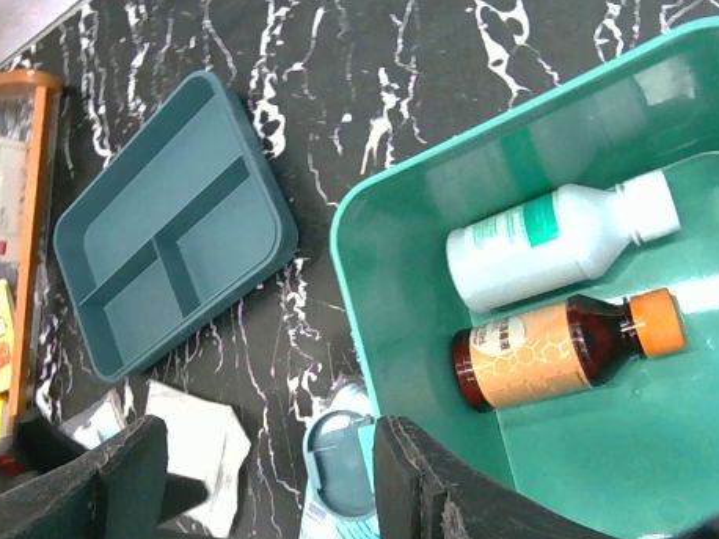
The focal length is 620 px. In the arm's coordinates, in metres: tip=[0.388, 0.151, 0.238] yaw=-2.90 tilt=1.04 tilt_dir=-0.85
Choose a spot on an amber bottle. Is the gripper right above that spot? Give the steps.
Amber bottle: at (558, 349)
Spot straight below the gripper: (511, 390)
Gap right in the image ≈ 0.022 m
Gap up in the image ≈ 0.019 m
Image right, in the arm's axes = (cos(yaw), sin(yaw)) = (cos(-2.90), sin(-2.90)) = (-0.971, -0.239)
Image up, in the arm's axes = (-sin(yaw), cos(yaw)) = (0.239, -0.971)
Move = gap right * image right + gap up * image up = 0.022 * (-0.971, -0.239) + 0.019 * (0.239, -0.971) = (-0.017, -0.024) m
New position = tip + move = (0.388, 0.151) + (-0.017, -0.024) = (0.371, 0.127) m
Length of the move = sqrt((-0.017)^2 + (-0.024)^2) = 0.029 m
Lined up (within 0.02 m)? 0.029 >= 0.02, so no
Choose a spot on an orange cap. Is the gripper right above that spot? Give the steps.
Orange cap: at (655, 311)
Spot straight below the gripper: (511, 390)
Gap right in the image ≈ 0.059 m
Gap up in the image ≈ 0.036 m
Image right, in the arm's axes = (cos(yaw), sin(yaw)) = (cos(-2.90), sin(-2.90)) = (-0.971, -0.239)
Image up, in the arm's axes = (-sin(yaw), cos(yaw)) = (0.239, -0.971)
Move = gap right * image right + gap up * image up = 0.059 * (-0.971, -0.239) + 0.036 * (0.239, -0.971) = (-0.049, -0.049) m
New position = tip + move = (0.388, 0.151) + (-0.049, -0.049) = (0.339, 0.102) m
Length of the move = sqrt((-0.049)^2 + (-0.049)^2) = 0.069 m
Lined up (within 0.02 m)? 0.069 >= 0.02, so no
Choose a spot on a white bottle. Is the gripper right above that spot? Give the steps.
White bottle: at (561, 239)
Spot straight below the gripper: (511, 390)
Gap right in the image ≈ 0.024 m
Gap up in the image ≈ 0.068 m
Image right, in the arm's axes = (cos(yaw), sin(yaw)) = (cos(-2.90), sin(-2.90)) = (-0.971, -0.239)
Image up, in the arm's axes = (-sin(yaw), cos(yaw)) = (0.239, -0.971)
Move = gap right * image right + gap up * image up = 0.024 * (-0.971, -0.239) + 0.068 * (0.239, -0.971) = (-0.007, -0.072) m
New position = tip + move = (0.388, 0.151) + (-0.007, -0.072) = (0.381, 0.079) m
Length of the move = sqrt((-0.007)^2 + (-0.072)^2) = 0.072 m
Lined up (within 0.02 m)? 0.072 >= 0.02, so no
